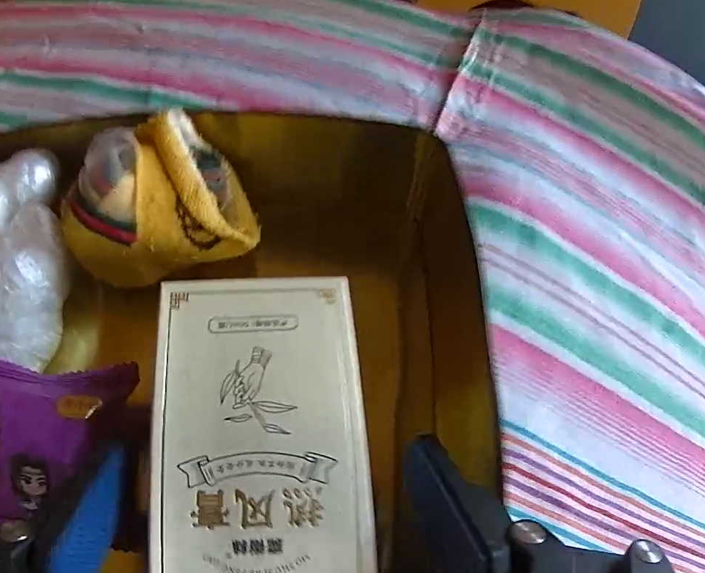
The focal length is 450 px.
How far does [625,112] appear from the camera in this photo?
290mm

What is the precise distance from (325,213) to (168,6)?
0.28m

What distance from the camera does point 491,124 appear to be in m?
0.27

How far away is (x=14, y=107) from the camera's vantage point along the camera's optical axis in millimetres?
252

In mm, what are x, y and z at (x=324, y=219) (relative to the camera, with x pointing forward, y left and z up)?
(211, 13, 31)

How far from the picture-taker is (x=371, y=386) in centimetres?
17.3

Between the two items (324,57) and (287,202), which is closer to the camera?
(287,202)

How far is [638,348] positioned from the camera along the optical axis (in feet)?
0.67

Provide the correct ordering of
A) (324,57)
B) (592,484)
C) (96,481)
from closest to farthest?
1. (96,481)
2. (592,484)
3. (324,57)

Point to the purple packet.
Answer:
(47,436)

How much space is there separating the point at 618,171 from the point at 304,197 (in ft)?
0.72

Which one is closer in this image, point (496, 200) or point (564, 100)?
point (496, 200)

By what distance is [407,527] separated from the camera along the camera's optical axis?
0.15 metres

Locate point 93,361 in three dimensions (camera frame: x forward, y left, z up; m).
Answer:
(0.154, 0.099, -0.028)

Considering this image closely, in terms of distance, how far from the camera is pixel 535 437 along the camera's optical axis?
0.571 feet

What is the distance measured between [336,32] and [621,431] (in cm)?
31.4

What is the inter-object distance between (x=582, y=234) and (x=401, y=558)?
7.58 inches

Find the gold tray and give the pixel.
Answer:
[463, 275]

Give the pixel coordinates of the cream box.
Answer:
(265,467)

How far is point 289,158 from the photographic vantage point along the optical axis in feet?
0.63
